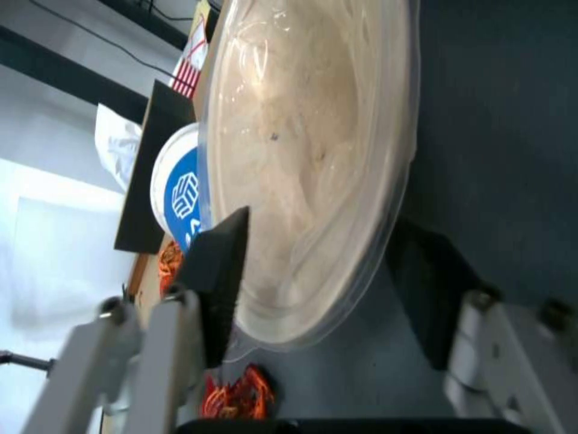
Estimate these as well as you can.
The real-world distance between the surface at (471, 111) and the surface at (395, 354) is approximately 9.5 cm.
The estimated depth of the surface at (71, 185) from the camera is 58.3 cm.
In this photo, of the surface at (466, 120) and the surface at (126, 102), the one closer to the camera is the surface at (466, 120).
The distance between the lens and the surface at (506, 182) is 11.9 cm.
The distance from the camera to the surface at (554, 52) comes out to 11.2 cm.
A straight line from the surface at (466, 120) to the surface at (506, 182) would be 3.0 cm long.
The distance from the surface at (71, 185) to the surface at (126, 102) is 18.8 cm.
The depth at the surface at (395, 354) is 14.7 cm.
